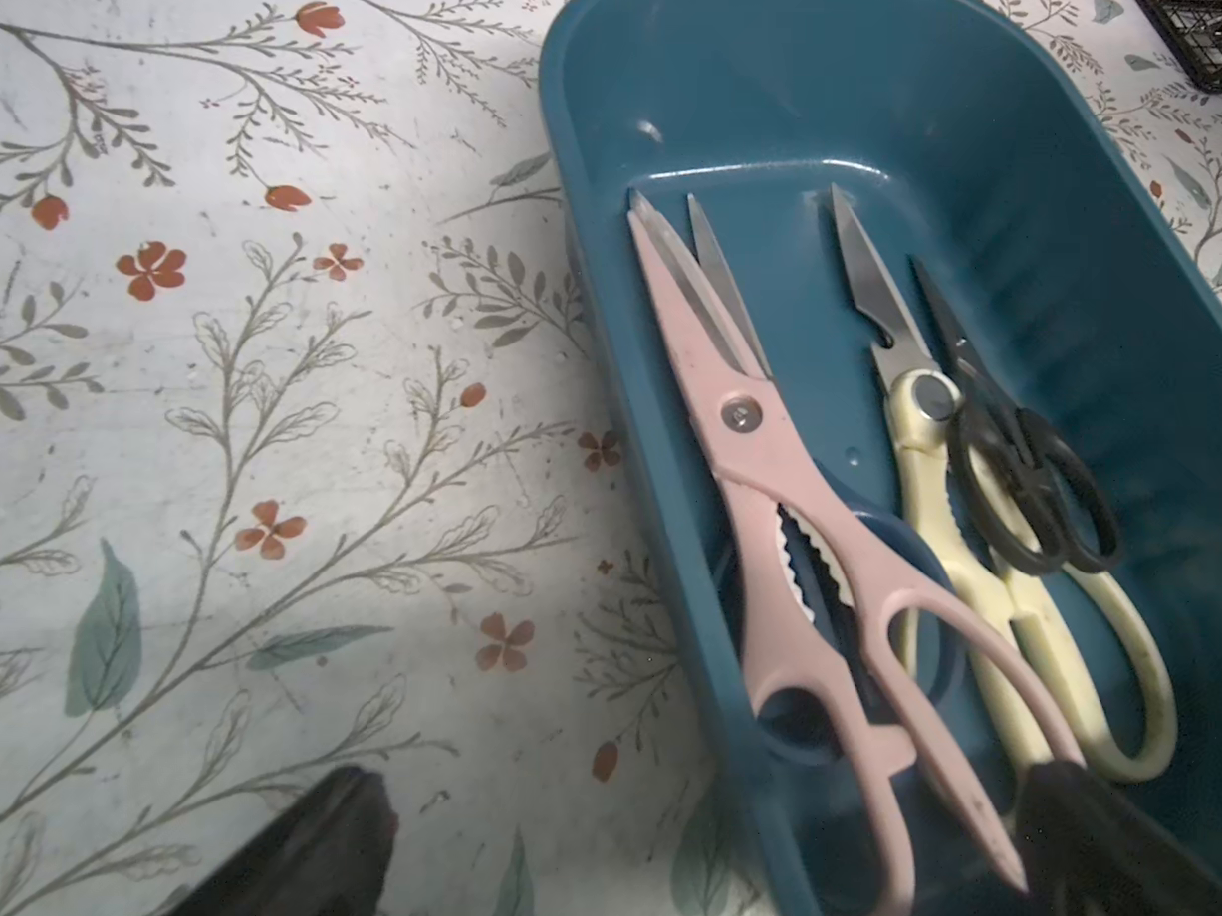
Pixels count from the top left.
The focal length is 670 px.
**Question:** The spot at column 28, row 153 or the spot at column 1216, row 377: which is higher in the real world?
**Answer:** The spot at column 1216, row 377

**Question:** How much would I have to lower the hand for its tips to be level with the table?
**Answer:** 7.4 centimeters

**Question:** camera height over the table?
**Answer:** 17.8 centimeters

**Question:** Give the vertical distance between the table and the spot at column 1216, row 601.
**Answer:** 2.8 centimeters

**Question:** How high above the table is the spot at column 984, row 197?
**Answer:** 2.7 centimeters

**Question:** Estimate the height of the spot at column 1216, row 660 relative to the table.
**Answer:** 2.0 centimeters

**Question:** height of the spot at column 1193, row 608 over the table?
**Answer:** 2.1 centimeters

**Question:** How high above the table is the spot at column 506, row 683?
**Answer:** 0.0 centimeters

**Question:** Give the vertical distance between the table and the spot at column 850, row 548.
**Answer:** 2.7 centimeters

